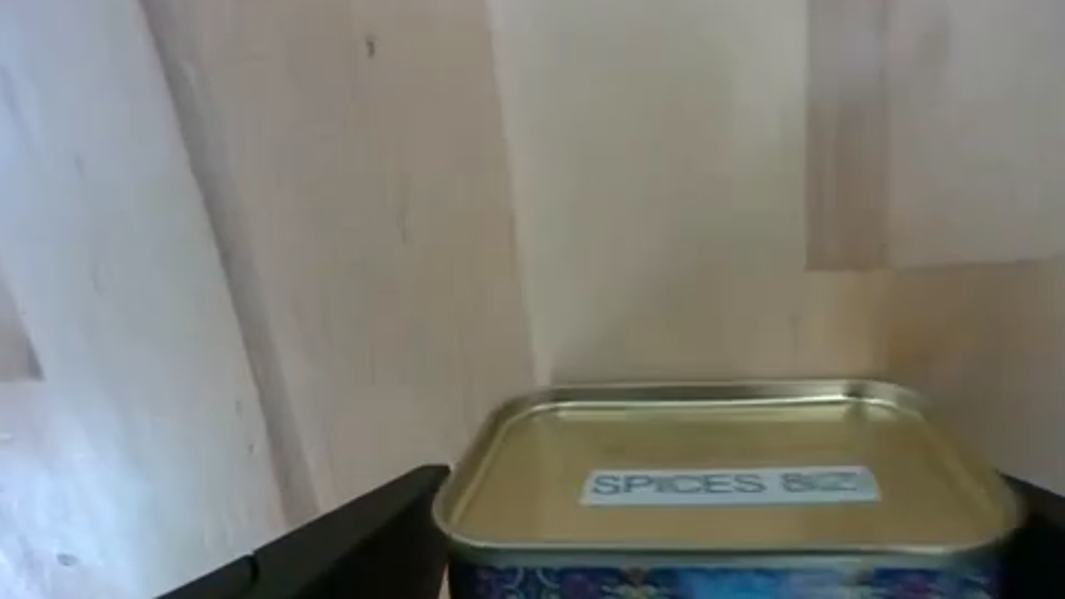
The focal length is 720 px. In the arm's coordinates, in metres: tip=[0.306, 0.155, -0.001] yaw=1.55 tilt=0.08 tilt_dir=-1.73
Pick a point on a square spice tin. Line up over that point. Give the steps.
Square spice tin: at (726, 542)
Spot straight below the gripper: (698, 491)
Offset right in the picture ≈ 0.003 m
Offset up in the picture ≈ 0.008 m (as if seen from straight overhead; perspective puts the point's pixel below the landing spot)
Picture right, in the arm's axes = (cos(yaw), sin(yaw)) = (cos(1.55), sin(1.55)) = (0.021, 1.000)
Picture up, in the arm's axes = (-sin(yaw), cos(yaw)) = (-1.000, 0.021)
Move = offset right · picture right + offset up · picture up = 0.003 · (0.021, 1.000) + 0.008 · (-1.000, 0.021) = (-0.008, 0.003) m
Target = tip + move = (0.306, 0.155) + (-0.008, 0.003) = (0.298, 0.158) m
Length of the move = √((-0.008)² + 0.003²) = 0.009 m
Lined up already (within 0.02 m)? 0.009 < 0.02, so yes
